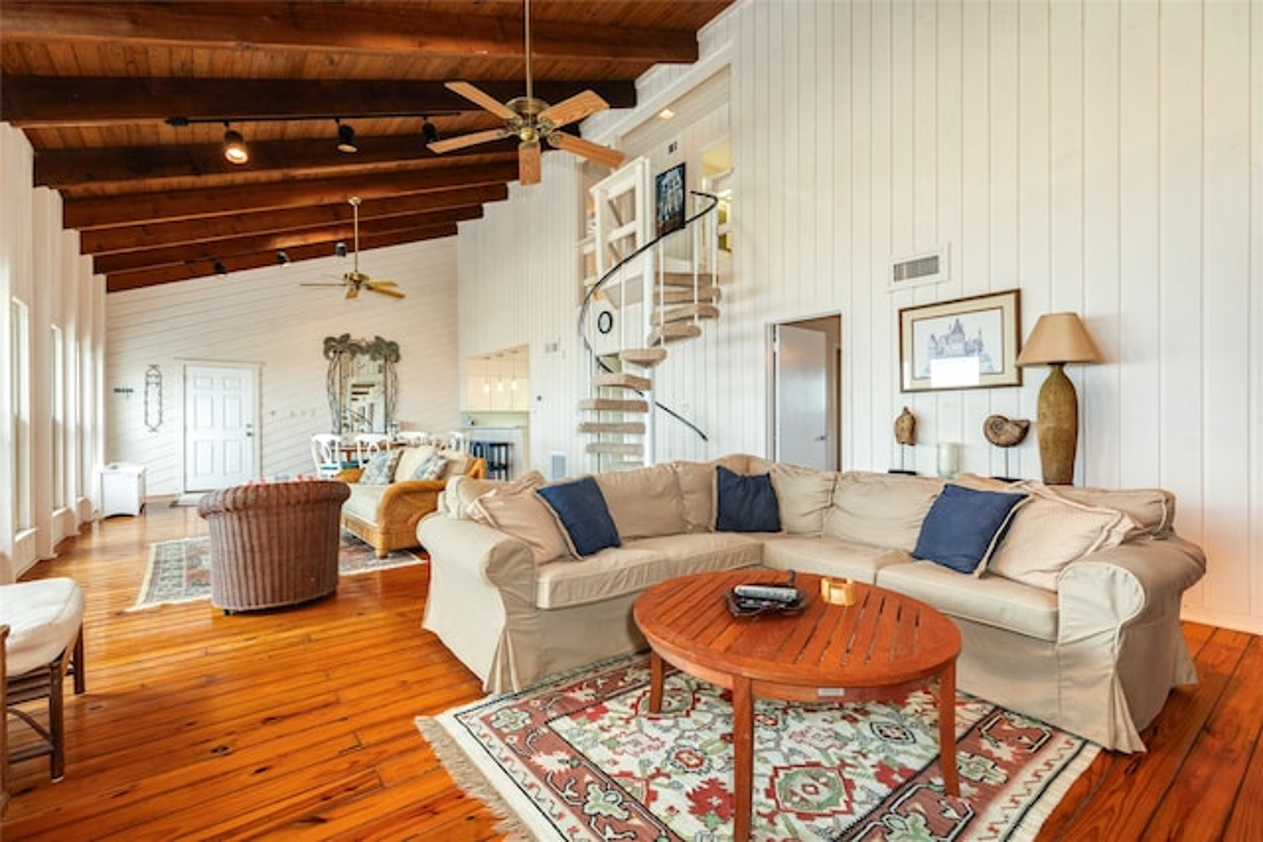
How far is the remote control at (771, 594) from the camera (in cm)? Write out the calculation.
Edge pixels: (732, 591), (800, 595)
Actual span across the view ≈ 25.0 cm
Span in the image = √((800 - 732)² + (595 - 591)²) = 68 px
Focal length ≈ 570 px
Distance = focal length · actual span / span in the image = 570 · 25.0 / 68 = 209.6 cm
